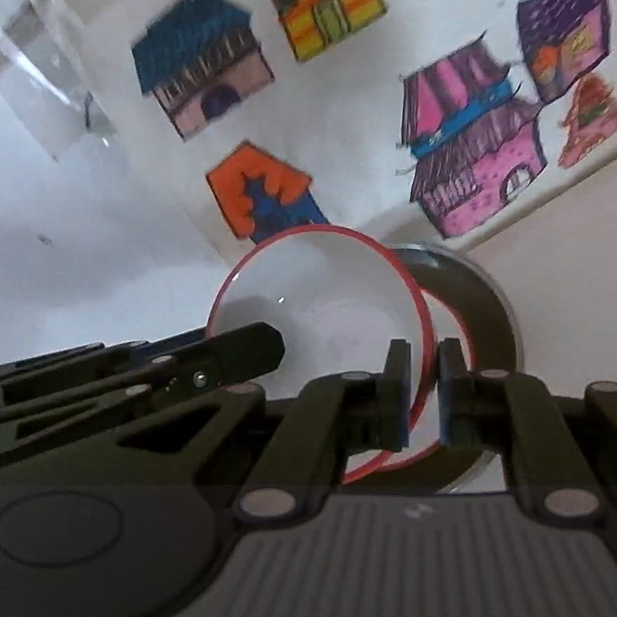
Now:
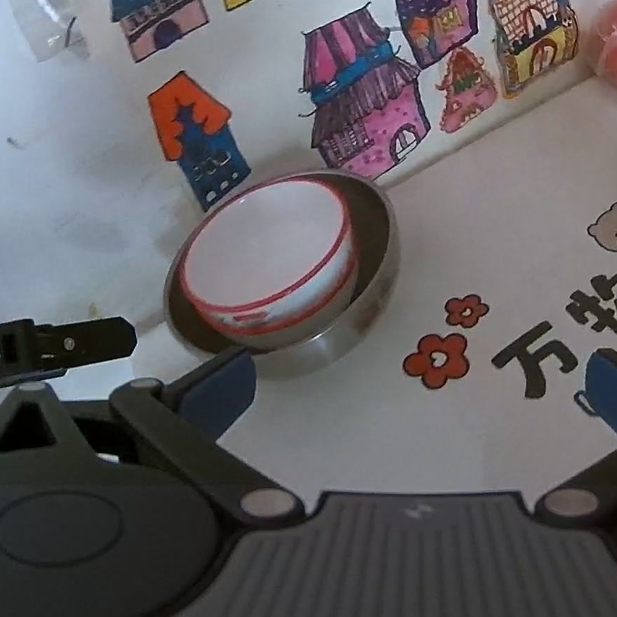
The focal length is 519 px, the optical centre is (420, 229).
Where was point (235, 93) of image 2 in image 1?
[316, 155]
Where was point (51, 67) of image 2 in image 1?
[73, 162]
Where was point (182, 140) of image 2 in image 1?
[254, 215]
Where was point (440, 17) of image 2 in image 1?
[569, 42]
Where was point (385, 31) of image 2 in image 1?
[504, 66]
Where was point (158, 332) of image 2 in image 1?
hidden
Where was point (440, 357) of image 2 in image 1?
hidden
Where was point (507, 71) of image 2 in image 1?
out of view
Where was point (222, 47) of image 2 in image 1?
[295, 107]
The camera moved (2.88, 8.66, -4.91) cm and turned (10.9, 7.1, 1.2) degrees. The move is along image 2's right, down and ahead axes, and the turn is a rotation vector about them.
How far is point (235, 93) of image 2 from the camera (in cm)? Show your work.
Match in image 1: (316, 155)
Lens distortion: too large to triangulate
Depth by eye ≈ 26.7 cm
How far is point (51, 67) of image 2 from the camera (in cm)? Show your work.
Match in image 1: (73, 162)
Lens distortion: too large to triangulate
Depth by eye ≈ 20.3 cm
